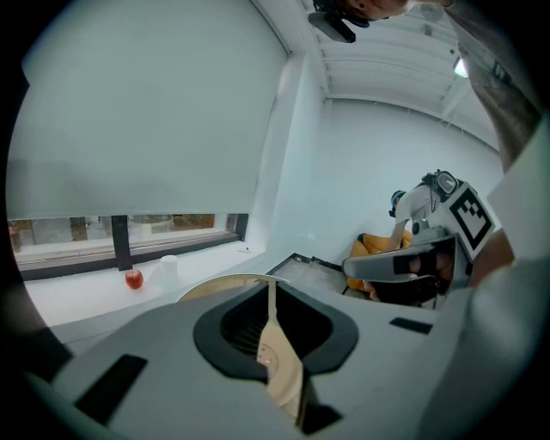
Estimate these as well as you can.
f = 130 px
Q: At which pixel can you see a white cup, and how far away, in feet?
A: x=168, y=268, 1.5 ft
Q: Give me the depth of the surface at x=314, y=268. Answer in feet. Answer in a sentence.
A: The photo places the surface at x=314, y=268 at a depth of 5.7 ft.
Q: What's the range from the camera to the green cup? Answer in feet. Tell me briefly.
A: No green cup in view, so I can't say.
Q: distance camera the surface at x=295, y=201
Answer in feet. Answer in a sentence.
A: Seen from the camera, the surface at x=295, y=201 lies at a depth of 4.6 ft.
